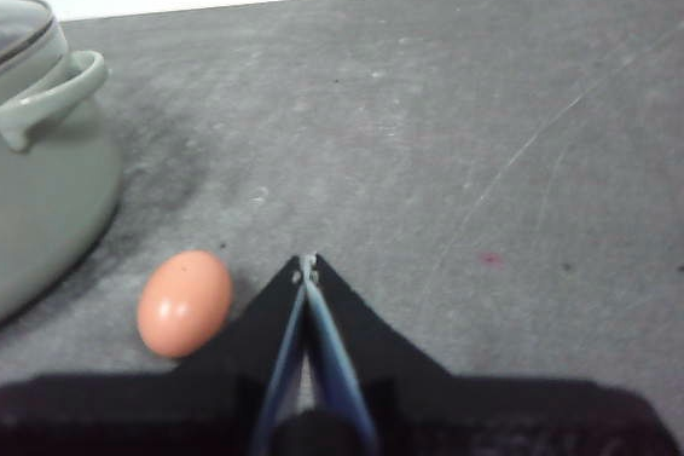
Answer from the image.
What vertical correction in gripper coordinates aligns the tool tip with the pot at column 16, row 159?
Down: 26 millimeters
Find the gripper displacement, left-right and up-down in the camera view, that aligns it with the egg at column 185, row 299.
Left: 58 millimeters; down: 83 millimeters
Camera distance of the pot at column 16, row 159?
Around 278 millimeters
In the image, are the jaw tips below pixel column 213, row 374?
No
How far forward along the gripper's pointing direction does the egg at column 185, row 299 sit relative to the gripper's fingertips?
Around 106 millimeters
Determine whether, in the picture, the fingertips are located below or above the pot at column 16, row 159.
Below
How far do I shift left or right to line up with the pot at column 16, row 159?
Left: 147 millimeters
